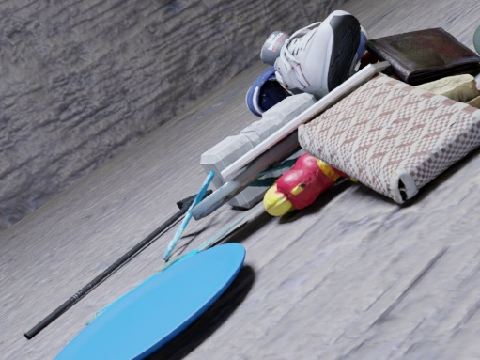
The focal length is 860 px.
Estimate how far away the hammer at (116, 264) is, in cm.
122.0
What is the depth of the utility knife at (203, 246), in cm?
101.0
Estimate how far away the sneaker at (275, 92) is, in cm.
136.5
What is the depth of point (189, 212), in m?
1.111
